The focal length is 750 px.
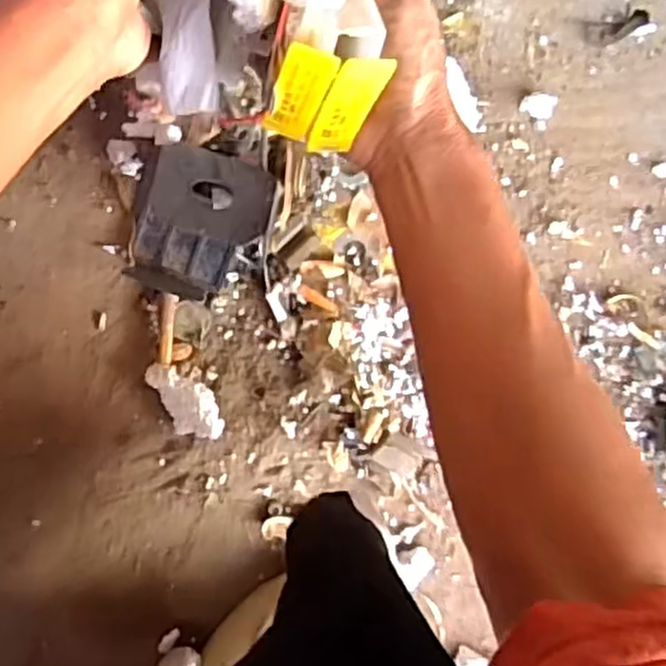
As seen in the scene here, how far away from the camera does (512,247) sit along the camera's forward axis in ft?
1.133

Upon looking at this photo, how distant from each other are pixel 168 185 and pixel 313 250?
11.4cm

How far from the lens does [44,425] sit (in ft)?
1.586

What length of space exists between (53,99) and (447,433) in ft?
0.730

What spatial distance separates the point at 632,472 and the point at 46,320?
0.348 meters

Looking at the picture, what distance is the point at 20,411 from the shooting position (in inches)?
18.85

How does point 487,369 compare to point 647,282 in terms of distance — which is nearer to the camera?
point 487,369

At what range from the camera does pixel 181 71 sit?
0.377 metres

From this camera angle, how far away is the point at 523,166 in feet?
1.711

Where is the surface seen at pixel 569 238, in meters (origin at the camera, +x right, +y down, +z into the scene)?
(0.151, -0.064, 0.533)

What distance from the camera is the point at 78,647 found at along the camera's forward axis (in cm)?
51.1

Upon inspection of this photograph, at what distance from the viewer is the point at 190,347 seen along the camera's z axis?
1.620 ft

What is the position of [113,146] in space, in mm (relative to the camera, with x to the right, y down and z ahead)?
(-143, -121, 462)

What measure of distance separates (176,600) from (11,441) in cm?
16.0

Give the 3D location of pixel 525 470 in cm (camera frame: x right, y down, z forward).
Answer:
(7.3, 5.4, 32.1)

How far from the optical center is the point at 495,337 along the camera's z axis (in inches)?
13.13

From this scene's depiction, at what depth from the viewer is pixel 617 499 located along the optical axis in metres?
0.309

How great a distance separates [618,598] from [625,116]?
0.337 meters

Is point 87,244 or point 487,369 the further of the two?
point 87,244

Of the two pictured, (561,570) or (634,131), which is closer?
(561,570)

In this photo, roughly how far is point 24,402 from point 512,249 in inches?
12.77

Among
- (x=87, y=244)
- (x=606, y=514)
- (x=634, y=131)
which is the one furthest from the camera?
(x=634, y=131)

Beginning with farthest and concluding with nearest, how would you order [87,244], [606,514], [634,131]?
[634,131]
[87,244]
[606,514]
